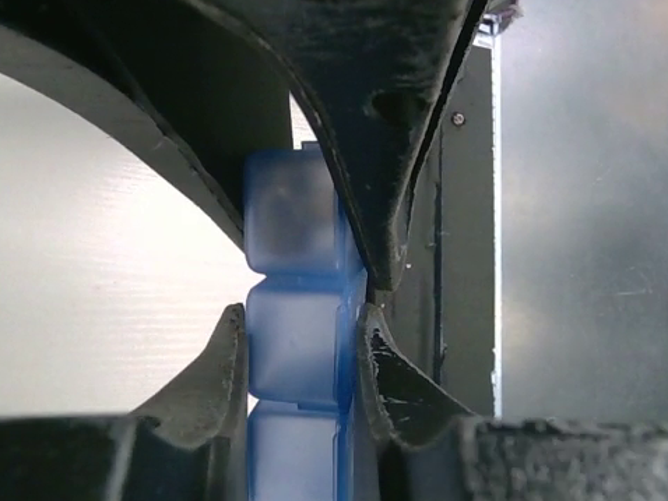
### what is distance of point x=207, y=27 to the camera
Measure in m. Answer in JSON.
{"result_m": 0.097}

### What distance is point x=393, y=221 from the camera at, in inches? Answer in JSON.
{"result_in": 4.2}

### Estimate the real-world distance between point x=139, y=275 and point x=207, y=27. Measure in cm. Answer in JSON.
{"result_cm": 24.4}

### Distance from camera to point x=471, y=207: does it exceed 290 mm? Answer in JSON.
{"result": true}

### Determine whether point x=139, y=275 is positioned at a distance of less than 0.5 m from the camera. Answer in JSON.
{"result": true}

